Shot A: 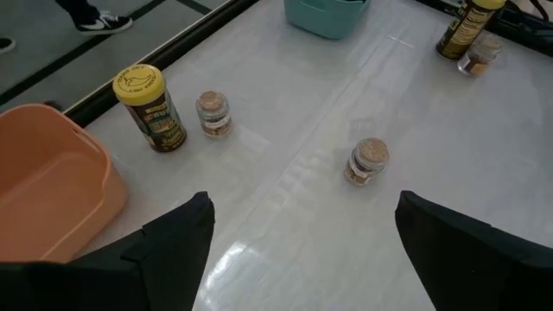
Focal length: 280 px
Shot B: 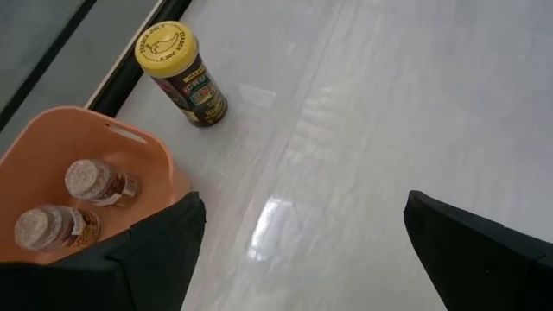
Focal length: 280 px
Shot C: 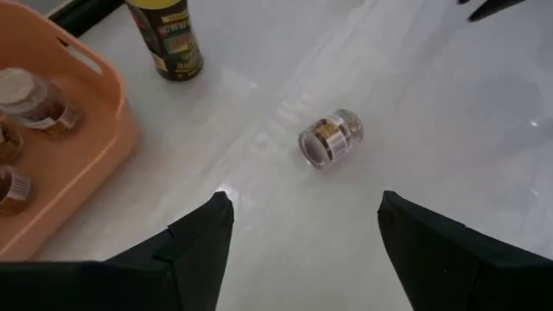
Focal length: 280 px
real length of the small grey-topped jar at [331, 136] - 0.064 m.
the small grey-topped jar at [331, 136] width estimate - 0.040 m.
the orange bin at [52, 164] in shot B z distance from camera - 0.265 m.
